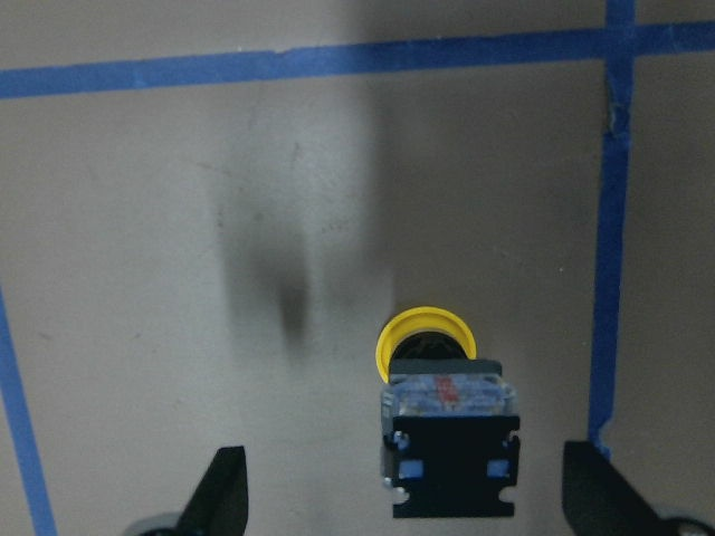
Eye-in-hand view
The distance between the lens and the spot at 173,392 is 21cm.
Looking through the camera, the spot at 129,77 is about 18cm away.
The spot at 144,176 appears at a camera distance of 19cm.
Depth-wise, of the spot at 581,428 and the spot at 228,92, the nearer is the spot at 228,92.
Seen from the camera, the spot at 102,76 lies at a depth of 18cm.
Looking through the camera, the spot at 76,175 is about 19cm away.
